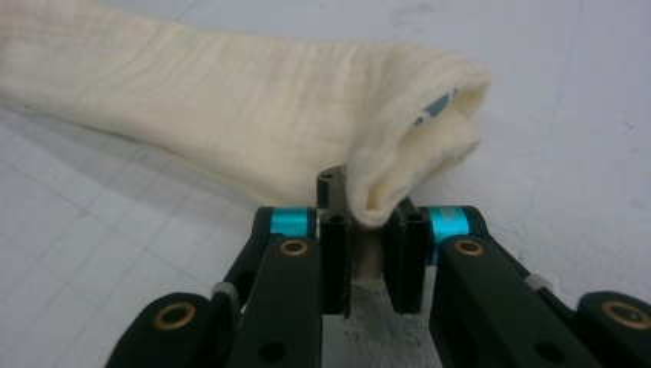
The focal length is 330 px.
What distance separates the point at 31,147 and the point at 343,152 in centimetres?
16.2

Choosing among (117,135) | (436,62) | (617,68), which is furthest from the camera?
(117,135)

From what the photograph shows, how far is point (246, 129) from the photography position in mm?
125

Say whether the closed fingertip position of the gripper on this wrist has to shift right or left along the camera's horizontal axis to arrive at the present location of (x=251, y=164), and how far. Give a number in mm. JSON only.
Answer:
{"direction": "left", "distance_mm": 34}

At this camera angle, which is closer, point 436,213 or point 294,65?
point 436,213

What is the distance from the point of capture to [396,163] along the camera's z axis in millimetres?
91

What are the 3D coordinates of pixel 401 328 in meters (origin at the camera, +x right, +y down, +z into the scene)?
(0.022, 0.041, 0.094)

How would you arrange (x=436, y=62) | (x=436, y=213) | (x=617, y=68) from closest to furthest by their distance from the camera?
1. (x=436, y=213)
2. (x=436, y=62)
3. (x=617, y=68)

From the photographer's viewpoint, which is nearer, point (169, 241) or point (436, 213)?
point (436, 213)

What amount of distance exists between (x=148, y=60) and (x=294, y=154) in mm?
109

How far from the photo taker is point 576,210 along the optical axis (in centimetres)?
10.3

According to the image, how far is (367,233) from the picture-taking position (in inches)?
3.44

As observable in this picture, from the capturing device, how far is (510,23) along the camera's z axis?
0.152 meters

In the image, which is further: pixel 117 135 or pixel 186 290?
pixel 117 135

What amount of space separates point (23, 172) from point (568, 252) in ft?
0.730

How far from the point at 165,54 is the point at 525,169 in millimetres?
169

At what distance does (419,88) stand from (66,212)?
14.7 centimetres

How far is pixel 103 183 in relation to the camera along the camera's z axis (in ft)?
0.470

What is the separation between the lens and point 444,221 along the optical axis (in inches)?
3.03

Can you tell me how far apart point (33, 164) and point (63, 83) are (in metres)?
0.043

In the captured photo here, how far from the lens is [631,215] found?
0.100m

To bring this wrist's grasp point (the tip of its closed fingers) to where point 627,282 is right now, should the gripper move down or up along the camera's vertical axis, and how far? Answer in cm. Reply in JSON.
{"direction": "down", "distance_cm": 2.1}

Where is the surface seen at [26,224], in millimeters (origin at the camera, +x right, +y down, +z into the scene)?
(-125, 17, 139)

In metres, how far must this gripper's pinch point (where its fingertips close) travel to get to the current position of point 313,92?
0.047

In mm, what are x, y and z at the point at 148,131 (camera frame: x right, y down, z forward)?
(-74, -22, 139)

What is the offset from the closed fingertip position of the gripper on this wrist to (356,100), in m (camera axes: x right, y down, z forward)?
(0.003, -0.036, 0.007)

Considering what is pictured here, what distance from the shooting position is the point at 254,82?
5.61 inches
